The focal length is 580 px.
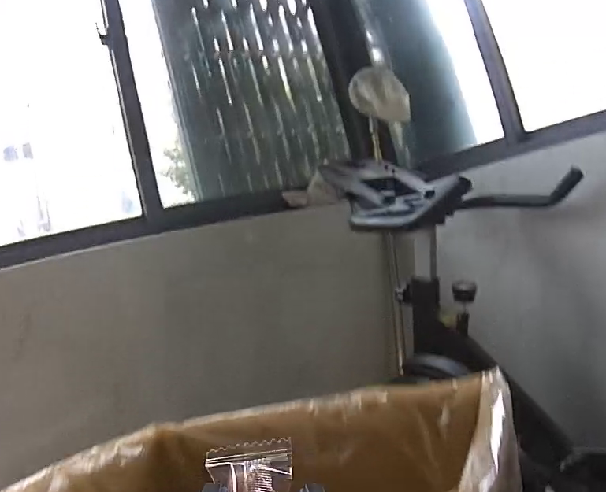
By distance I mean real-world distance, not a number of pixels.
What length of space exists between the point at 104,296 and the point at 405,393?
1.01m

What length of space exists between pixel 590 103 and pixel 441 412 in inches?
47.10

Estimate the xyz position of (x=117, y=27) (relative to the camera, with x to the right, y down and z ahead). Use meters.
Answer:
(-0.524, -0.664, 1.604)

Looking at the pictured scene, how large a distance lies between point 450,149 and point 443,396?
1.45 meters

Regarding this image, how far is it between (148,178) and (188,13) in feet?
2.13

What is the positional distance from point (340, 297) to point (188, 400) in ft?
1.70

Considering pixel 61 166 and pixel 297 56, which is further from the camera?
pixel 297 56

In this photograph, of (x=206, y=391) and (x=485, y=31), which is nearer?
(x=206, y=391)

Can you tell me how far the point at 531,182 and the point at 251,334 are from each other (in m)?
0.78

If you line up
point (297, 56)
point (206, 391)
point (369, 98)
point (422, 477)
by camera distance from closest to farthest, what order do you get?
point (422, 477) < point (206, 391) < point (369, 98) < point (297, 56)

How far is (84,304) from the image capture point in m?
1.25

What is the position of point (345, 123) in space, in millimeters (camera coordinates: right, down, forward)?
(146, -419, 1992)

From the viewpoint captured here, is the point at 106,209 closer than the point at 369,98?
Yes

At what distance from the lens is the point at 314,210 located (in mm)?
1629

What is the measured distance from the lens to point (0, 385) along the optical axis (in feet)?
3.64

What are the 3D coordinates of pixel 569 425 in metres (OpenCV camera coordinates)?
(0.662, 0.412, 1.301)

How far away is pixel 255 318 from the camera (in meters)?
1.47

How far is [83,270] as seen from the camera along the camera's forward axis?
125.9cm

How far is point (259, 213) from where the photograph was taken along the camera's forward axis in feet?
5.41

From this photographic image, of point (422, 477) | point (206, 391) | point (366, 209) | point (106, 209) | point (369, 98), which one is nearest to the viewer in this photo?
point (422, 477)

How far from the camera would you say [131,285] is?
1.31 m

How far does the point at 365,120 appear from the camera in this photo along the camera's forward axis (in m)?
1.90

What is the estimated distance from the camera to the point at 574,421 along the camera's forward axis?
4.211 feet
